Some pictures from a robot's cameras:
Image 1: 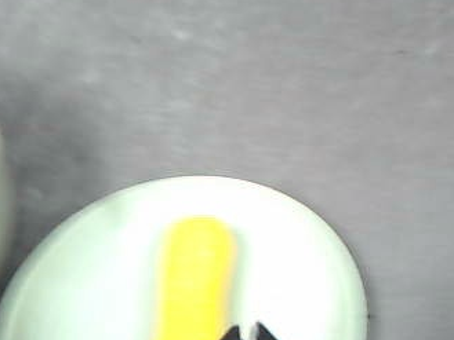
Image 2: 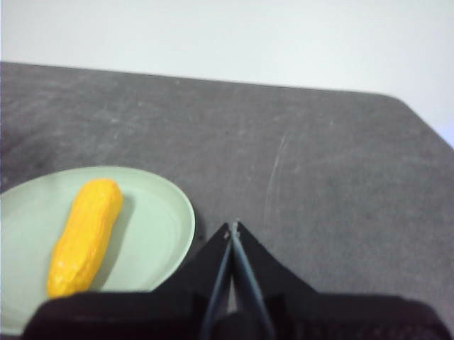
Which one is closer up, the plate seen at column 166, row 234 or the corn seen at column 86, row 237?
The corn.
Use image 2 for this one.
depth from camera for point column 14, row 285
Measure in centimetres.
Around 25.4 cm.
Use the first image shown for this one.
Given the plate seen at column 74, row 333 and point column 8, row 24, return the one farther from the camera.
Point column 8, row 24.
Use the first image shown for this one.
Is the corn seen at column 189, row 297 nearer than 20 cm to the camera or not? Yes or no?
No.
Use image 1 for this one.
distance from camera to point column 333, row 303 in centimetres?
Around 35.0 cm.
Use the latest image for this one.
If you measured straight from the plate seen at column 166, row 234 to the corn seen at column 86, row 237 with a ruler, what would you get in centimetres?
Around 7.6 cm.
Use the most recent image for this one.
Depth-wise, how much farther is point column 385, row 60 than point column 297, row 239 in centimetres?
Around 38.2 cm.
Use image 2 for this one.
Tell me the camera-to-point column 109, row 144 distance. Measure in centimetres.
Around 46.5 cm.
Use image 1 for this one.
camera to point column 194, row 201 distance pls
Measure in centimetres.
Around 40.7 cm.
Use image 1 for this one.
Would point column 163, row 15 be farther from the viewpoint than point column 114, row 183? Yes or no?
Yes.
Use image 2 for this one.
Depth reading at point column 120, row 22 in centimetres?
Around 72.0 cm.
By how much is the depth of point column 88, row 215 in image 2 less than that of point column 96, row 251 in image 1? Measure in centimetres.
11.8 cm.
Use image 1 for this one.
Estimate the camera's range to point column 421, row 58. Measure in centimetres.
Around 50.1 cm.
